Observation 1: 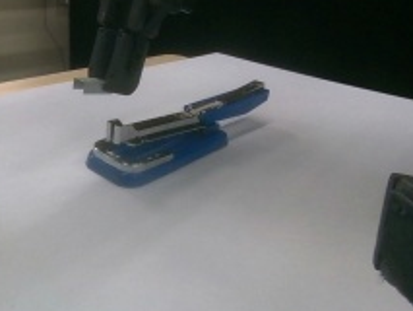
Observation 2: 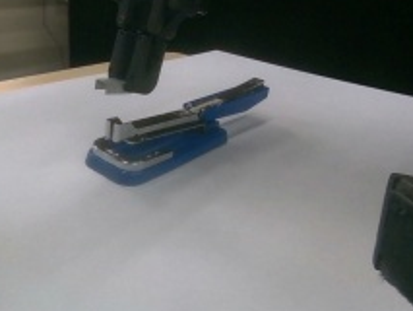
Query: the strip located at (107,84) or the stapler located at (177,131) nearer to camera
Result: strip
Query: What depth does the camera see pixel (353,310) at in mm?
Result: 226
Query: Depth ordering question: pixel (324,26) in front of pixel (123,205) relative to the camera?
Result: No.
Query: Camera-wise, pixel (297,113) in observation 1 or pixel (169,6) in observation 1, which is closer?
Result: pixel (169,6) in observation 1
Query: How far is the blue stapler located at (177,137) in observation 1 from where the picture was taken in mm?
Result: 353
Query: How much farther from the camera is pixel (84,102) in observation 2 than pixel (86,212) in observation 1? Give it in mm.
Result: 175
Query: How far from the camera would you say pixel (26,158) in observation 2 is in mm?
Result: 313
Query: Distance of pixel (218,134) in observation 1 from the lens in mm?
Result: 386
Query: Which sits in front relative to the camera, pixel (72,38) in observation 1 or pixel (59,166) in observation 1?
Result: pixel (59,166) in observation 1
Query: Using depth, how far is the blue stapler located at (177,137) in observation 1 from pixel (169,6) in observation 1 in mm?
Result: 118
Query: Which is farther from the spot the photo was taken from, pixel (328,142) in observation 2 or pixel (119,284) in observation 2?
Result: pixel (328,142) in observation 2
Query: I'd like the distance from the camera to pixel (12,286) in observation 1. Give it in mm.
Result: 195
